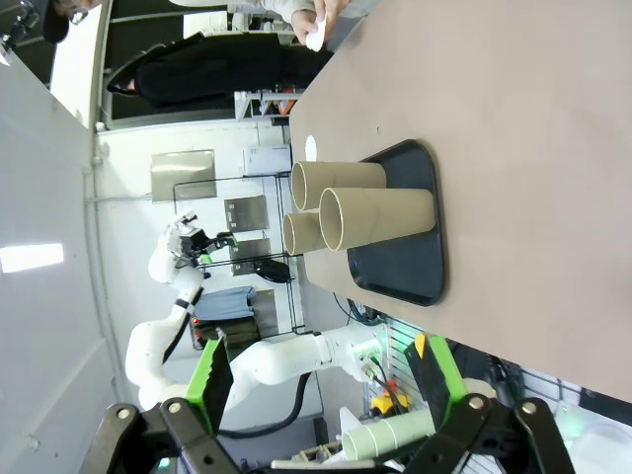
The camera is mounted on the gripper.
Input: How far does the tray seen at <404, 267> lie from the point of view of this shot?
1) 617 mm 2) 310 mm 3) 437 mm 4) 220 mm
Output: 1) 617 mm
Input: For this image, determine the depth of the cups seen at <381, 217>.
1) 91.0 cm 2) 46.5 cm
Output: 2) 46.5 cm
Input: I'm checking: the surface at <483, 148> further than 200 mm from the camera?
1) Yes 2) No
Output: 1) Yes
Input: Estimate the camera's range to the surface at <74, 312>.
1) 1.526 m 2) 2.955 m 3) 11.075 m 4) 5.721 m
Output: 2) 2.955 m
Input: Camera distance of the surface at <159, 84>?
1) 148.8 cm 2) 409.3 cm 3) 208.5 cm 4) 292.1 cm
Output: 3) 208.5 cm
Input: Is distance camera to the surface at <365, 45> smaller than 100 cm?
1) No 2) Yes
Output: 2) Yes
